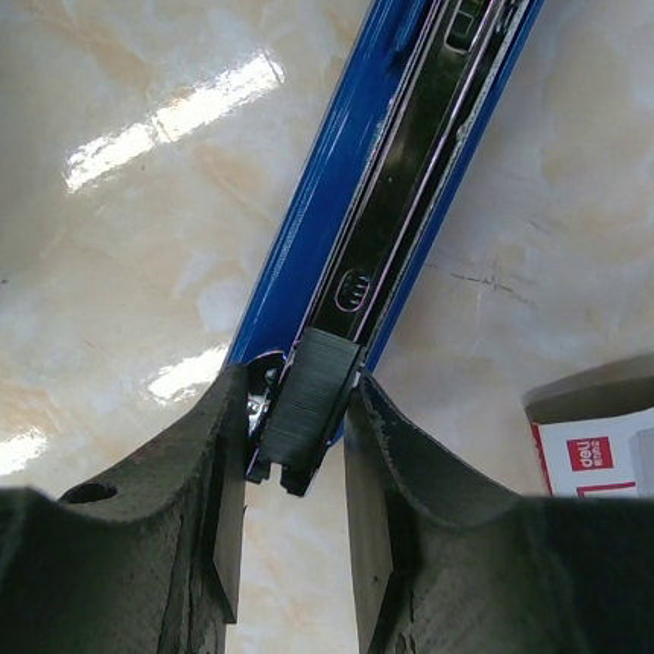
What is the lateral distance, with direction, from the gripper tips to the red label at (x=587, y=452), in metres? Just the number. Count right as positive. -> 0.073
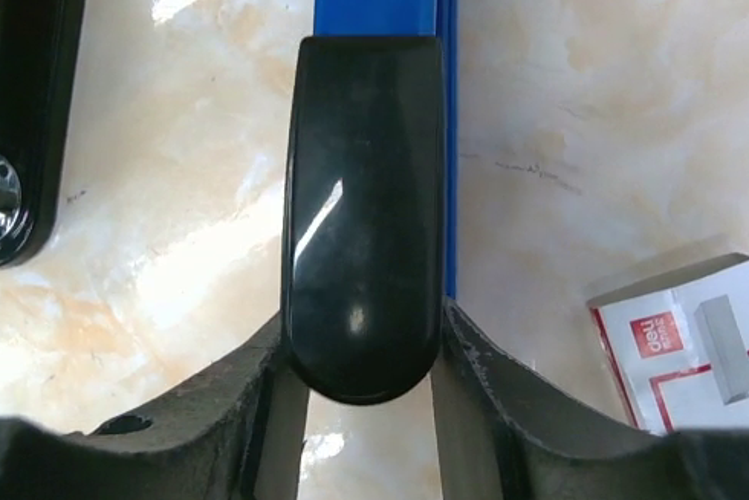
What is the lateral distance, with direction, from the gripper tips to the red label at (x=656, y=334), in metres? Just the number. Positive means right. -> 0.070
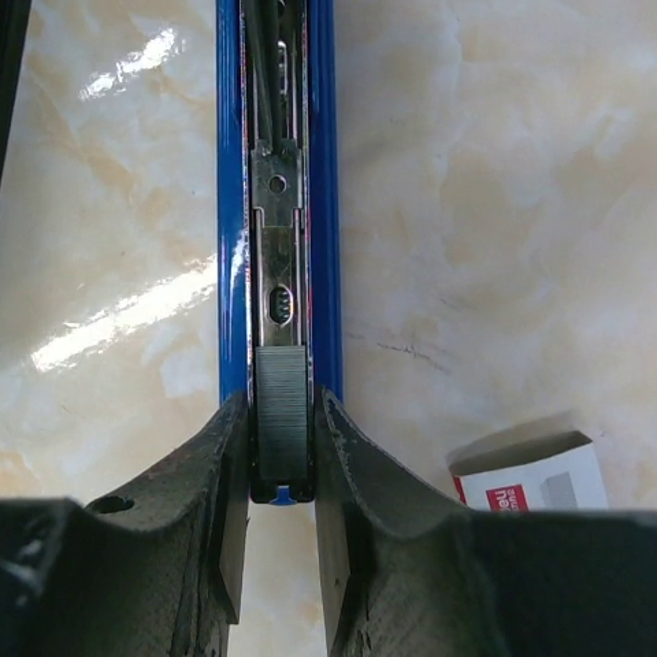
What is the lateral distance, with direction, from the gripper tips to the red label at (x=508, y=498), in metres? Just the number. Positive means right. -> 0.063
